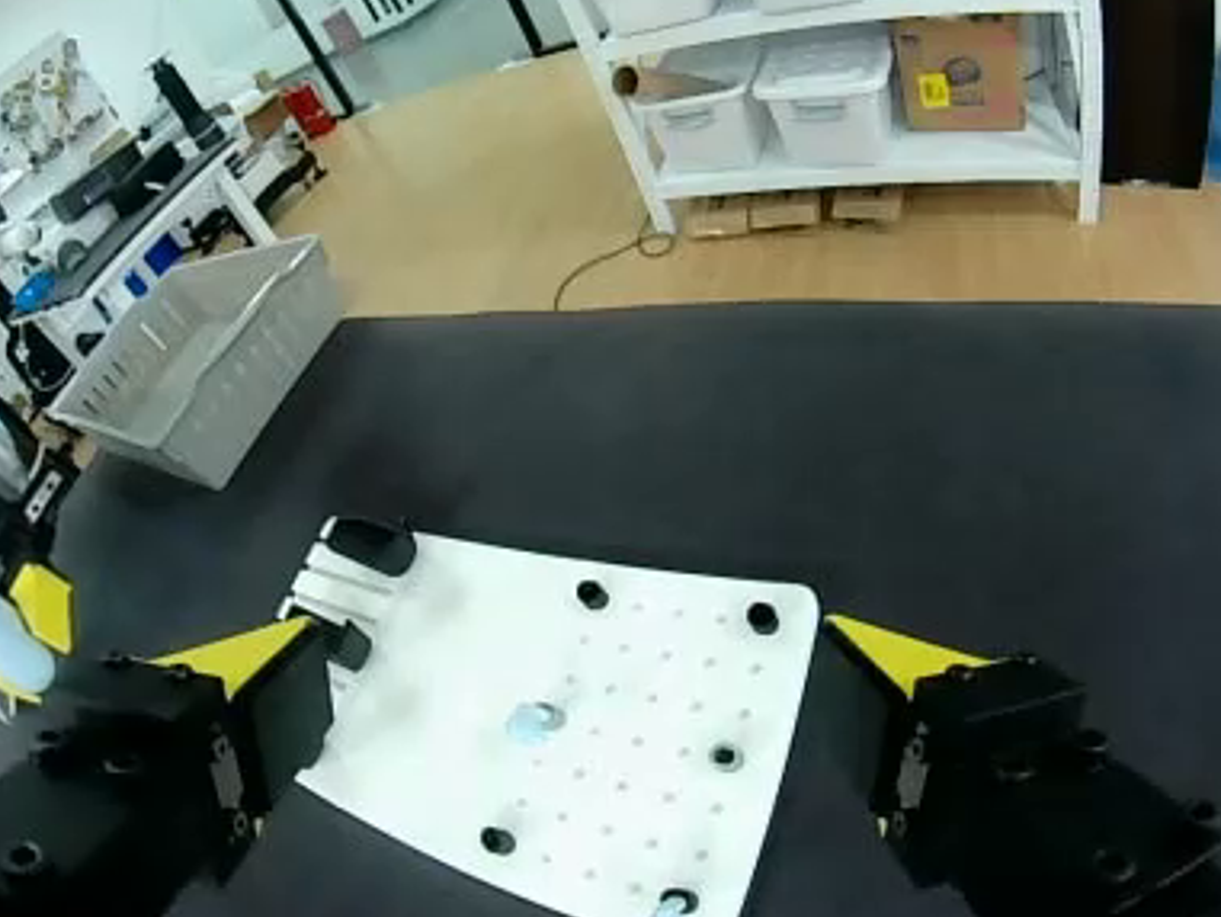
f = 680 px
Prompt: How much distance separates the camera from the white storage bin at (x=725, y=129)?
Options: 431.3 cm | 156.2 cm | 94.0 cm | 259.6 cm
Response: 156.2 cm

